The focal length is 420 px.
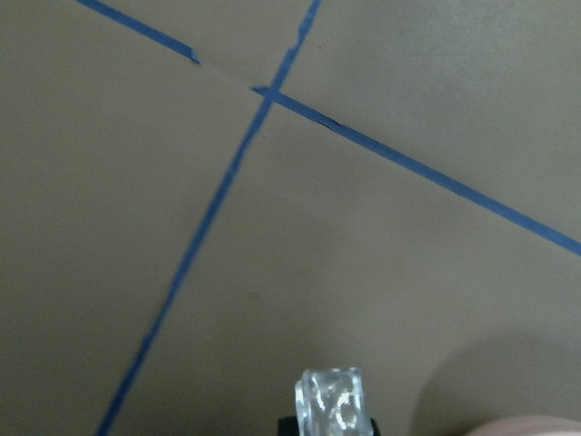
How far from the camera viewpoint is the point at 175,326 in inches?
15.57

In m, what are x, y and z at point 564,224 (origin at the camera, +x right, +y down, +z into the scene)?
(0.239, 0.007, 0.367)

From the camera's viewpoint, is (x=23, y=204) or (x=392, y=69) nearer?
(x=392, y=69)

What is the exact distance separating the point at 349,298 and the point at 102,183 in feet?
0.846

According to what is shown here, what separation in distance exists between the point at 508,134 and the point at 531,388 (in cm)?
22.5

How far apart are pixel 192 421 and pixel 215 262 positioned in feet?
0.499

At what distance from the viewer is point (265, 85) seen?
0.388m

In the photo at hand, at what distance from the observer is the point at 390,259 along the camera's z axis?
1.245 ft

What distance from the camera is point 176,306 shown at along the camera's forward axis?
1.297ft

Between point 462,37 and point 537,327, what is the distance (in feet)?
0.870

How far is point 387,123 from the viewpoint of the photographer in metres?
0.379

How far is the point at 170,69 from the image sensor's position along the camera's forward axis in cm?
39.5

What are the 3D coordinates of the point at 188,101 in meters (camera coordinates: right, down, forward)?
(-0.097, -0.108, 0.394)

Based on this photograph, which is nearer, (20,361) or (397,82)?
(397,82)

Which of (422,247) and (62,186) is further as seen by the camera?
(62,186)

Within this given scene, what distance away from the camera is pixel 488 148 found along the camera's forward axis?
372 millimetres

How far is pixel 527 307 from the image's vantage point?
370mm

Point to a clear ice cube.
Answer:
(331, 406)
